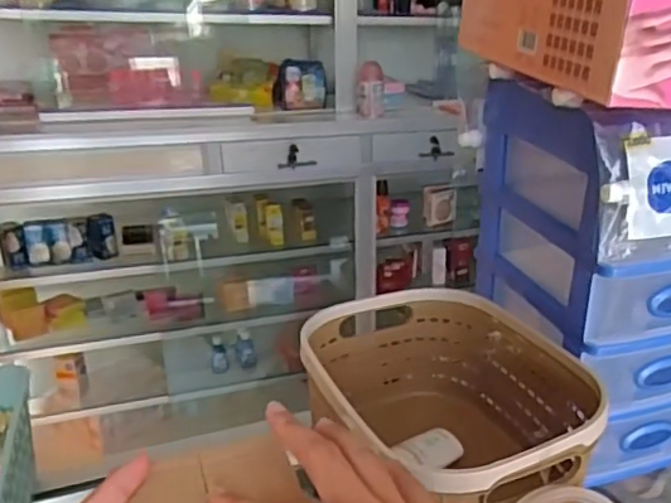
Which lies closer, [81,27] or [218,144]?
[218,144]

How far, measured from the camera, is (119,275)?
1799 mm

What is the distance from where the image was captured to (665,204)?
1.323 ft

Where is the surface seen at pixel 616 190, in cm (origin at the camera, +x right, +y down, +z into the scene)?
(15.9, -3.4, 39.0)

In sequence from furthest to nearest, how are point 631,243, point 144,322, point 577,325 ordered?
point 144,322
point 577,325
point 631,243

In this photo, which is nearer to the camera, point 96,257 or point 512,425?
point 512,425

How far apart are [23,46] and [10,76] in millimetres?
75

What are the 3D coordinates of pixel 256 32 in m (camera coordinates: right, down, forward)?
(-0.210, -0.609, 2.097)

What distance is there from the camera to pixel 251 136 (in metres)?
1.688

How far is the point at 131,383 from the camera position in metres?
1.902

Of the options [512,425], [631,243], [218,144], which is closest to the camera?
[631,243]

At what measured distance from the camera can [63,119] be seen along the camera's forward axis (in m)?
1.741

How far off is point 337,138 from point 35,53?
2.260 feet

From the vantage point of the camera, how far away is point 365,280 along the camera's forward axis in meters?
1.862

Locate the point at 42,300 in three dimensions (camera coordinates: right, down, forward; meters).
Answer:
(-0.675, 0.121, 1.772)

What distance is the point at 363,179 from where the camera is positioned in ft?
5.959

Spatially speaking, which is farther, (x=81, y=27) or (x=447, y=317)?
(x=81, y=27)

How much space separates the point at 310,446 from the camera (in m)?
0.323

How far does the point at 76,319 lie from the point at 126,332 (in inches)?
4.56

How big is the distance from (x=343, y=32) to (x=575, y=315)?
145.8cm

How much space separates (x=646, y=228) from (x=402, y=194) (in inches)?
60.92

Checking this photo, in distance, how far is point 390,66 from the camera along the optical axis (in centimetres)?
199.1

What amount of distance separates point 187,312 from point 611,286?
1.533m
